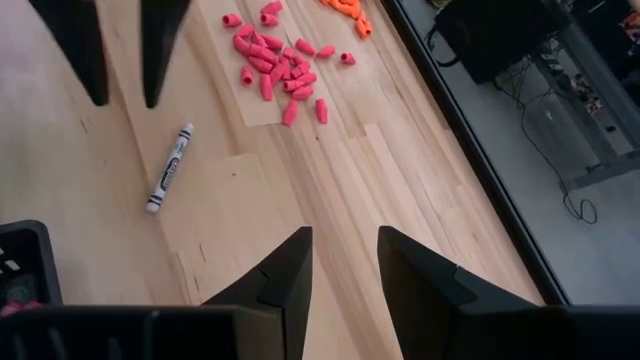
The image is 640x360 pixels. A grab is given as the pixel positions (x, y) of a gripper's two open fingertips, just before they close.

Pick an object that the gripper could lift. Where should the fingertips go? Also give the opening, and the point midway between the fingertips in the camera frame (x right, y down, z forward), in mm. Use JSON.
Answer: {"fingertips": [[275, 105], [303, 118]], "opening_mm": 31, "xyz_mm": [-29, -71, 331]}

